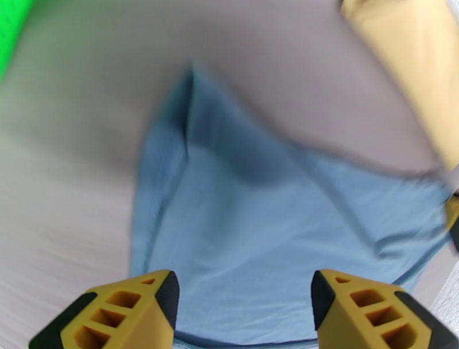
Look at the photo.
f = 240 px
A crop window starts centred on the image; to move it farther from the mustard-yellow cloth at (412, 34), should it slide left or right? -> left
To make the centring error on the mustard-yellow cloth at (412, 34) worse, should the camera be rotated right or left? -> left
